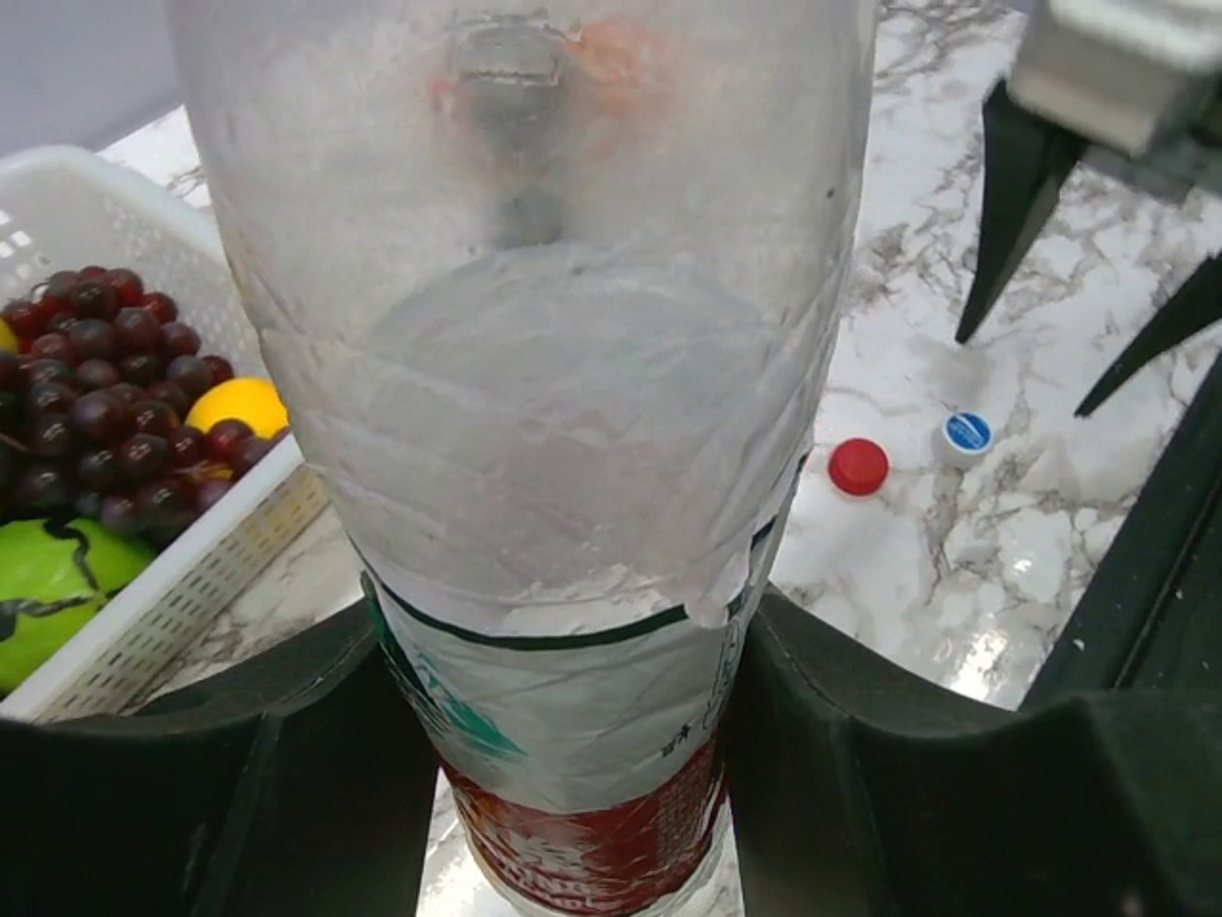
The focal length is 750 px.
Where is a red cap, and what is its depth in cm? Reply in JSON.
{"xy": [860, 467], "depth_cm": 41.4}
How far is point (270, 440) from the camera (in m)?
0.331
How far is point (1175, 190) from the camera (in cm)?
25.8
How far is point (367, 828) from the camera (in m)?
0.093
